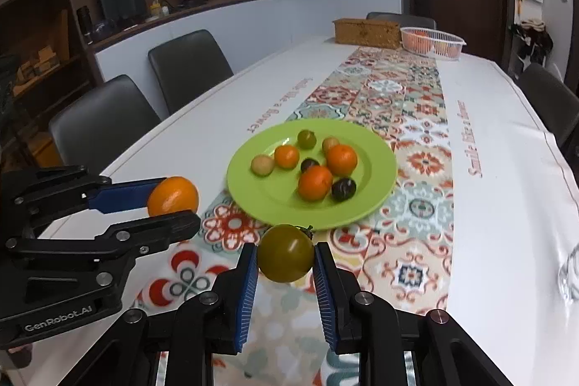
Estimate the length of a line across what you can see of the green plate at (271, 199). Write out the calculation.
Physical size: about 21.3 cm
Opposite edges: (228, 168), (395, 178)
Size in the image = sqrt((395 - 228)^2 + (178 - 168)^2) = 167 px
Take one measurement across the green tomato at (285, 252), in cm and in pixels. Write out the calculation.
Physical size: about 2.7 cm
Opposite edges: (285, 224), (285, 282)
Size in the image = 282 - 224 = 58 px
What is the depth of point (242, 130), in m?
0.454
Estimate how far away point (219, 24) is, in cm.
117.7
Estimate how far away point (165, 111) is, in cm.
103.4
